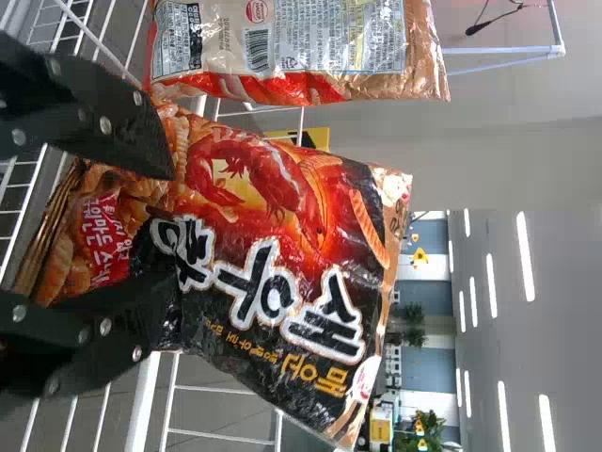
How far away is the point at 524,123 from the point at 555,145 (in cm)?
18.5

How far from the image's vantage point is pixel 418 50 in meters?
0.244

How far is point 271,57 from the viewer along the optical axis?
244 mm

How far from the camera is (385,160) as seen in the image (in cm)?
151.0

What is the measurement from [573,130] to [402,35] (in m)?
1.341

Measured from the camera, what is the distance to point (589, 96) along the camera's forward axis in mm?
1226

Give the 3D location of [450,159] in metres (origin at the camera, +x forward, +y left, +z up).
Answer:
(1.459, -0.571, 0.254)

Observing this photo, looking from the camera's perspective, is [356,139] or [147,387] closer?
[147,387]

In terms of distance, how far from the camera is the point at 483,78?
53.09 inches

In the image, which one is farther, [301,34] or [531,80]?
[531,80]

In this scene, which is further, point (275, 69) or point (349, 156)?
point (349, 156)

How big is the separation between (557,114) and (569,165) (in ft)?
0.988

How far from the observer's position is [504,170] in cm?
149.5

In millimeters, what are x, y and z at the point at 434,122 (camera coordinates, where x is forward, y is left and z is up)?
(1350, -471, 369)

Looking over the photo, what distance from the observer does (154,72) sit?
0.237 metres

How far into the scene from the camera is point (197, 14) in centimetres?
25.0

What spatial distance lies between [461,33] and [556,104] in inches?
18.22

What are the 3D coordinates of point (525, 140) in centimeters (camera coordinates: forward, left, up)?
(132.1, -79.0, 29.9)

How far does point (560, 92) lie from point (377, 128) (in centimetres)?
62.2

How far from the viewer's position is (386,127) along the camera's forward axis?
140.3 cm

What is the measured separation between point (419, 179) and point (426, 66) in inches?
56.41
